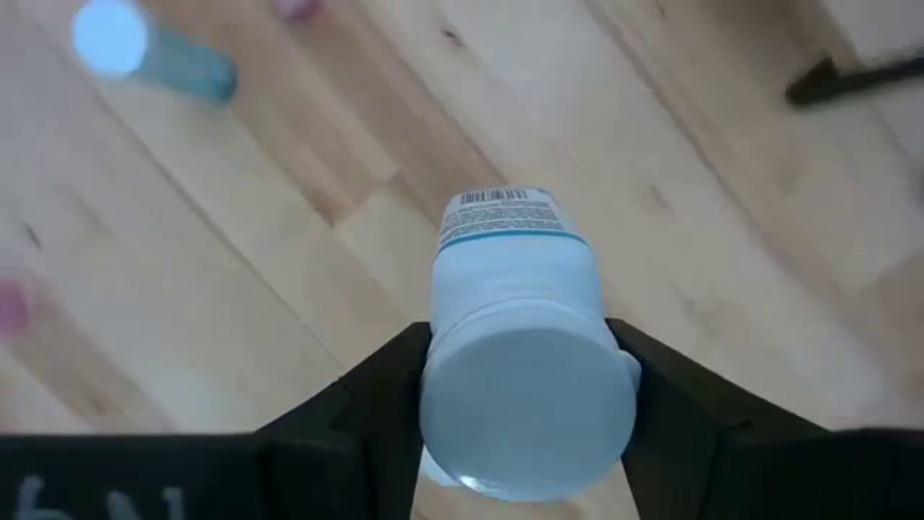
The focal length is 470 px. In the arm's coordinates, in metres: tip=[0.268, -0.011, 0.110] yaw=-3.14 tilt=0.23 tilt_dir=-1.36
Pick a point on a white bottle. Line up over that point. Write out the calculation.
White bottle: pixel (530, 374)
Spot straight below the gripper: (513, 341)
Error right in the image ≈ 0.001 m
Error up in the image ≈ 0.005 m, ignoring height (the point only appears below the landing spot because of the viewpoint)
Image right, in the arm's axes = (cos(yaw), sin(yaw)) = (cos(-3.14), sin(-3.14)) = (-1.000, -0.002)
Image up, in the arm's axes = (-sin(yaw), cos(yaw)) = (0.002, -1.000)
Move = error right · image right + error up · image up = 0.001 · (-1.000, -0.002) + 0.005 · (0.002, -1.000) = (-0.001, -0.005) m
Target = tip + move = (0.268, -0.011) + (-0.001, -0.005) = (0.267, -0.016) m
Length of the move = √((-0.001)² + (-0.005)²) = 0.005 m
Lined up already (within 0.02 m)? 0.005 < 0.02, so yes
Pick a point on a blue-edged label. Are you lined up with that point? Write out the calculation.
Blue-edged label: pixel (495, 211)
Spot straight below the gripper: (513, 341)
Error right in the image ≈ -0.005 m
Error up in the image ≈ 0.030 m
Image right, in the arm's axes = (cos(yaw), sin(yaw)) = (cos(-3.14), sin(-3.14)) = (-1.000, -0.002)
Image up, in the arm's axes = (-sin(yaw), cos(yaw)) = (0.002, -1.000)
Move = error right · image right + error up · image up = -0.005 · (-1.000, -0.002) + 0.030 · (0.002, -1.000) = (0.005, -0.030) m
Target = tip + move = (0.268, -0.011) + (0.005, -0.030) = (0.273, -0.041) m
Length of the move = √(0.005² + (-0.030)²) = 0.030 m
Lined up (within 0.02 m)? 0.030 ≥ 0.02, so no
